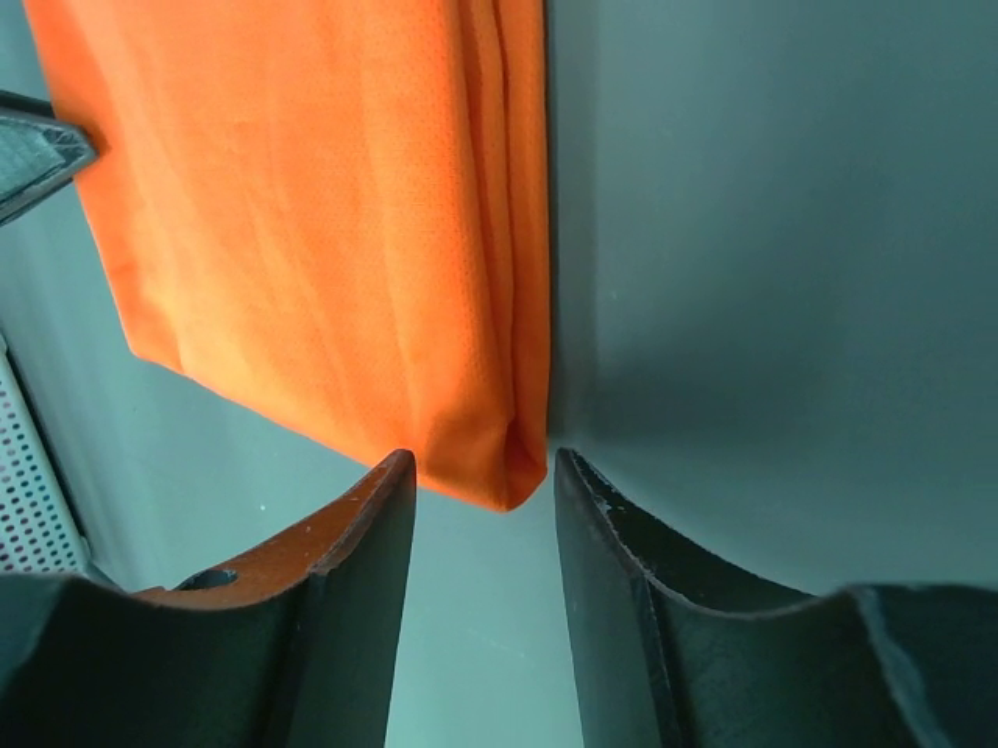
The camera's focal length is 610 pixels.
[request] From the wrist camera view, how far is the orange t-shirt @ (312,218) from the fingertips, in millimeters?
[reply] Approximately 75 mm
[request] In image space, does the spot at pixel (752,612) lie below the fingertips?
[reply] Yes
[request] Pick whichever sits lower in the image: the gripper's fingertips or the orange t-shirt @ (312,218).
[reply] The gripper's fingertips
